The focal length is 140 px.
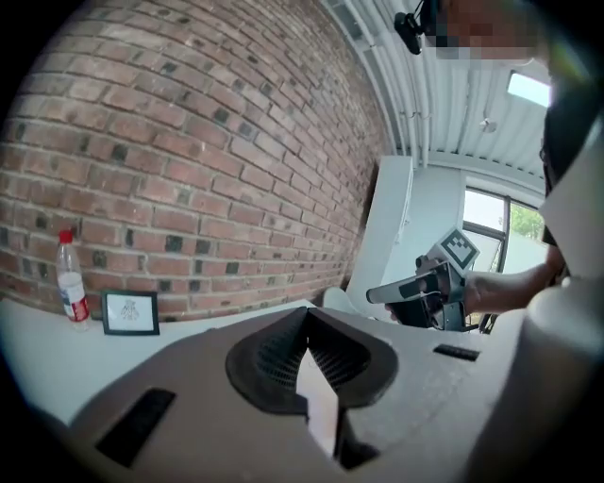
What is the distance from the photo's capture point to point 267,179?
0.444 meters

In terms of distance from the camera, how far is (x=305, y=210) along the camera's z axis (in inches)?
24.31

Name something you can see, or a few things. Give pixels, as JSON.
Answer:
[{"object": "white paper", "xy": [319, 400]}]

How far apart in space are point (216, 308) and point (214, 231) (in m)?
0.263

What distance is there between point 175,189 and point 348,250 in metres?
1.102

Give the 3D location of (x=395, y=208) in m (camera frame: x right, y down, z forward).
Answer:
(0.702, -0.239, 0.969)

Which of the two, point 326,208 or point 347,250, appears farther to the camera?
point 347,250

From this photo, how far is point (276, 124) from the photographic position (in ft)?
1.310

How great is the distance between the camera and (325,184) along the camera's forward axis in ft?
2.223

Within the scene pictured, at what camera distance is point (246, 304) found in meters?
0.497

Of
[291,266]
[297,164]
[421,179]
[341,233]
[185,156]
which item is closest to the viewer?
[185,156]

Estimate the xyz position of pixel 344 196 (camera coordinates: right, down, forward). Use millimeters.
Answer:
(256, -268, 856)

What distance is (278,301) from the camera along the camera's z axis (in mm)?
631

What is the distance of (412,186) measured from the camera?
183.5cm

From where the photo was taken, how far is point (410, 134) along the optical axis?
3.913 feet

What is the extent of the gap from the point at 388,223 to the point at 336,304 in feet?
2.334

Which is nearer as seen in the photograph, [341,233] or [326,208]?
[326,208]

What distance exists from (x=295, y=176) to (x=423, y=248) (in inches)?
83.79
